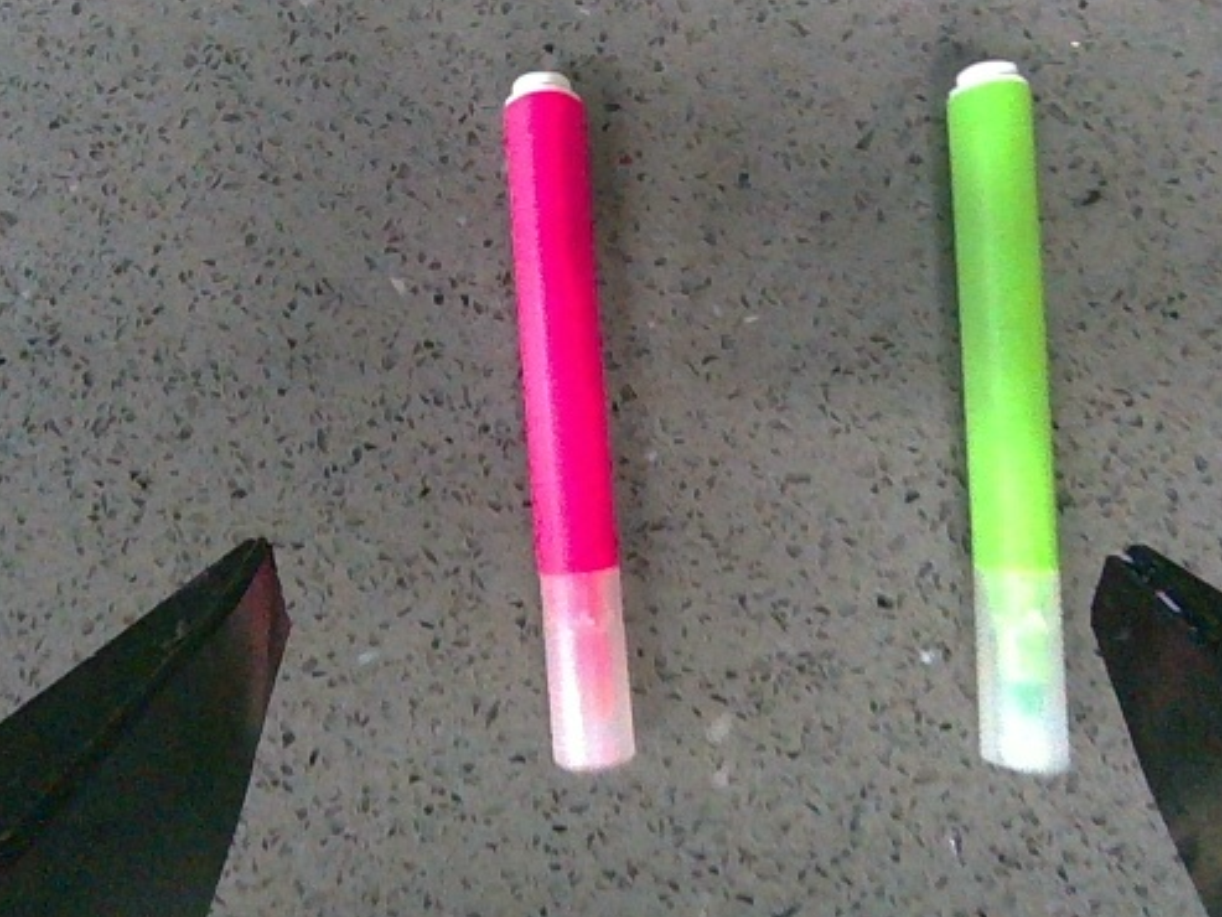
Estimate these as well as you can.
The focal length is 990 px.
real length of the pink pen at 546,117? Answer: 127 mm
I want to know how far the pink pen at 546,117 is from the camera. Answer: 185 mm
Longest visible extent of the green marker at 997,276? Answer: 127 mm
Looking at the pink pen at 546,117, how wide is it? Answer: 15 mm
